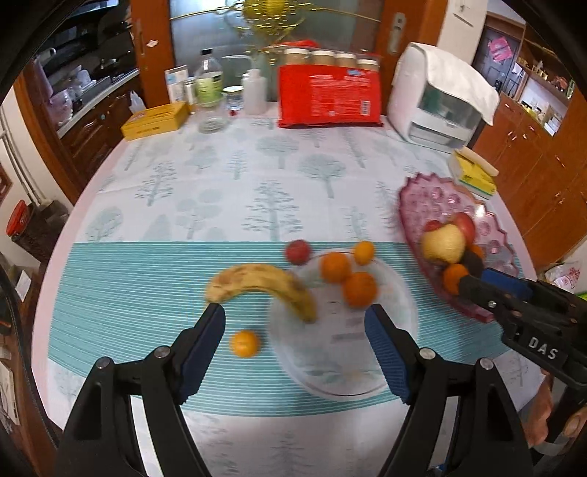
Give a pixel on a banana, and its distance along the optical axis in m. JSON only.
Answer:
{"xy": [261, 283], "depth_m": 0.256}

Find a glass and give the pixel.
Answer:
[211, 123]

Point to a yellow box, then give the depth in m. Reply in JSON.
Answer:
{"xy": [156, 119], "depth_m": 0.436}

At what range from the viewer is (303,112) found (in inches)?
17.65

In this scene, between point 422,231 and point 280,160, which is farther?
point 280,160

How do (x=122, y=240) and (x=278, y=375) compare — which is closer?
(x=278, y=375)

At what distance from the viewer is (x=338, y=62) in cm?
40.3

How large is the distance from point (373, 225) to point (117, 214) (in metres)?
0.460

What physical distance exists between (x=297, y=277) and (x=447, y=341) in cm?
24.5

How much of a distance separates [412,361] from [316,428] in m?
0.206

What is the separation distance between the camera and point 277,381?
0.223 meters

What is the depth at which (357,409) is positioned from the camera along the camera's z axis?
20.7 centimetres

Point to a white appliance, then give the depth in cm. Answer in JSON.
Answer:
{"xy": [437, 106], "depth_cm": 40.3}

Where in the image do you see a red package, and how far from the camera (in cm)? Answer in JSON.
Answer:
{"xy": [328, 97], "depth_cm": 43.6}

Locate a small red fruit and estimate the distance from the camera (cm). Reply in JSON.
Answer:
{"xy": [298, 251], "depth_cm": 28.2}

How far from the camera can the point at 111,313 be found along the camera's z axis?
236 mm

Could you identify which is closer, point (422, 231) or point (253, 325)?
point (253, 325)

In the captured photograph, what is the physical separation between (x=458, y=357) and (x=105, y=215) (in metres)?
0.653

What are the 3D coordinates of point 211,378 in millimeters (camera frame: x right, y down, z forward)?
(-93, 149, 216)

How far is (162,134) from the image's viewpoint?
1.535 ft

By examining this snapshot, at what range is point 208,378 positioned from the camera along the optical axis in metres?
0.216

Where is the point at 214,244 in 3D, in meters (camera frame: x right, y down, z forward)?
(-0.111, -0.006, 0.308)

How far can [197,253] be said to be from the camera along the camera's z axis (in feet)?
0.979
